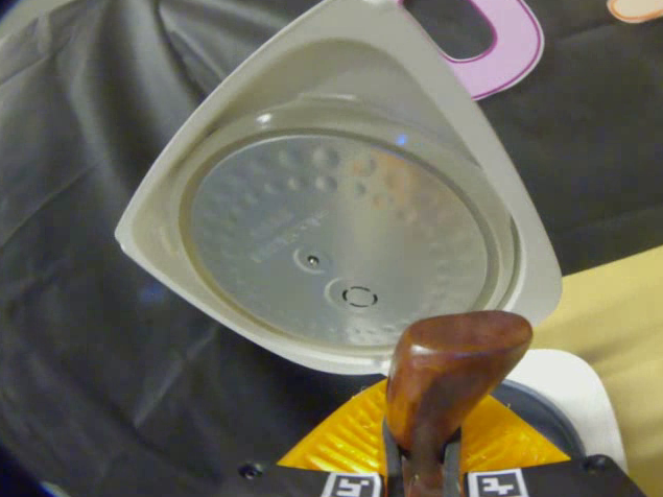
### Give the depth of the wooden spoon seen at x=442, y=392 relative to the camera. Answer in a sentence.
I'd estimate 7.2 centimetres.

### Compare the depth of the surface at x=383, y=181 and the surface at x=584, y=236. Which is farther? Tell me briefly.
Probably the surface at x=584, y=236.

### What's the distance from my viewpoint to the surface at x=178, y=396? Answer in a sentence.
It's roughly 62.0 centimetres from the lens.

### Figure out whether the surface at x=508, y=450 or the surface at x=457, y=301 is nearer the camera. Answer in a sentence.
It's the surface at x=508, y=450.

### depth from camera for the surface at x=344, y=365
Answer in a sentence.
I'd say 24.6 centimetres.

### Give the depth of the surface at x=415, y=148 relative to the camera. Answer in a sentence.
It's about 12.7 centimetres away.

